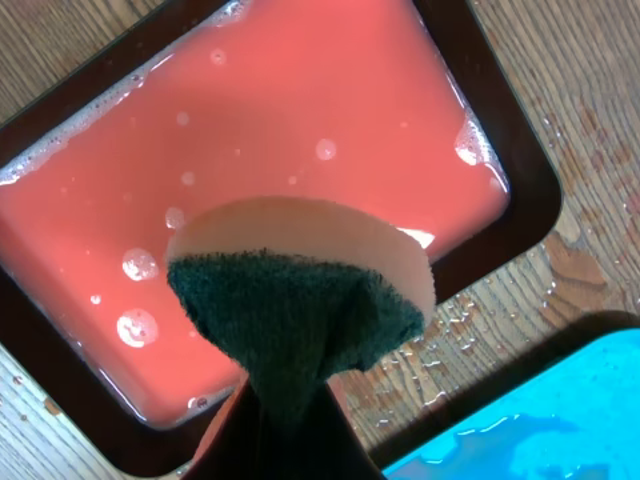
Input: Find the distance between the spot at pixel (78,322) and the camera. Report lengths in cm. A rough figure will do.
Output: Estimated at 24 cm.
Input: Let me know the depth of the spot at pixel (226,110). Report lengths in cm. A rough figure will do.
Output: I'd say 22 cm.
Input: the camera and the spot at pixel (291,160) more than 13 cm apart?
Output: Yes
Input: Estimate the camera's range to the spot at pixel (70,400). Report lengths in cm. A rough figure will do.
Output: It's about 21 cm away.
